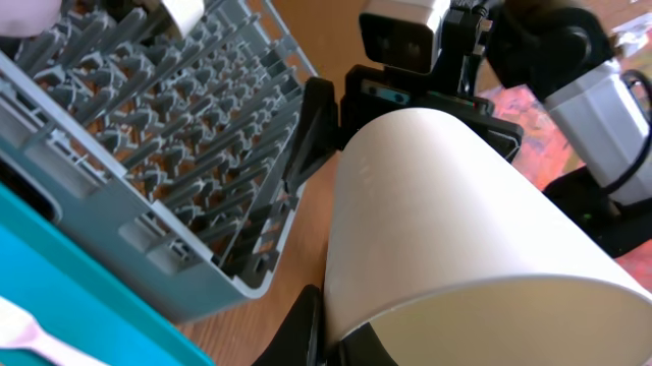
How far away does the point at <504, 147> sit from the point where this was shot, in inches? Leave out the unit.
7.3

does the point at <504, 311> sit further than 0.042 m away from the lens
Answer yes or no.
yes

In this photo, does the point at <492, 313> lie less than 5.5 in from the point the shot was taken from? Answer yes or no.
yes

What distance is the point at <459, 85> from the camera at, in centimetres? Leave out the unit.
20.7

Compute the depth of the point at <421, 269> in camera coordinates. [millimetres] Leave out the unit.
63

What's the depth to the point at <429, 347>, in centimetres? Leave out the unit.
10.8

